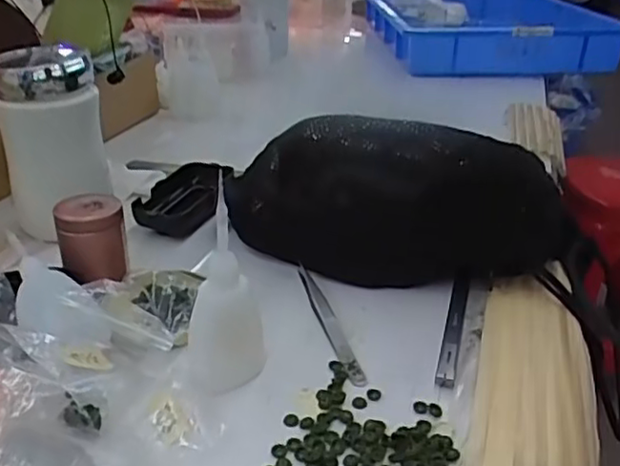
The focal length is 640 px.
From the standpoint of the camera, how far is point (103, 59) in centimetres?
68.6

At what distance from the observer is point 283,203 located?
0.48 metres

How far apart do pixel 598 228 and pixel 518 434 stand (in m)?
1.20

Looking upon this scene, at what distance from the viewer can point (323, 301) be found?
442 mm

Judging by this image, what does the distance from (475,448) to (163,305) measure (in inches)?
8.20

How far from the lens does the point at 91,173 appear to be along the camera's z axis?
516 millimetres

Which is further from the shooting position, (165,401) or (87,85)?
(87,85)

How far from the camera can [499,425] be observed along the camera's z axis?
1.136 ft

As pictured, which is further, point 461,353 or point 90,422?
point 461,353

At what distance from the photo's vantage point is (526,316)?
43.4cm

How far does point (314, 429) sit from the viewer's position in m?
0.34

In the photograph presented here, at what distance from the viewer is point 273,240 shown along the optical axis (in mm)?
500

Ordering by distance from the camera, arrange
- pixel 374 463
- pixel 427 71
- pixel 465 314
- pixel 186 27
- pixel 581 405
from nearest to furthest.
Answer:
pixel 374 463
pixel 581 405
pixel 465 314
pixel 186 27
pixel 427 71

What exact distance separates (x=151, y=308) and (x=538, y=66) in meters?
0.84

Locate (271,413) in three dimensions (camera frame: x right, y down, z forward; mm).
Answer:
(-21, 100, 354)

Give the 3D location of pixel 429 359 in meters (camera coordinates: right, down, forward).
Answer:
(0.073, 0.077, 0.391)

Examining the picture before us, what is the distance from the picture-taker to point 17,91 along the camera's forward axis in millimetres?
467

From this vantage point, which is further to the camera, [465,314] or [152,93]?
[152,93]

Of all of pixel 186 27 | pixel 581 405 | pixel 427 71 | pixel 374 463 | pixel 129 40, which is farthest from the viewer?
pixel 427 71

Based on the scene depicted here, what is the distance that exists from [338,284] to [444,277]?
0.266 feet

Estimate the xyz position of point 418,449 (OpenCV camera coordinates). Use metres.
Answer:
(0.056, 0.111, 0.329)

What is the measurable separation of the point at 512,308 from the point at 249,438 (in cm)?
20.8

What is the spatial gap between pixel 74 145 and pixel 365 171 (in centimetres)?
22.3
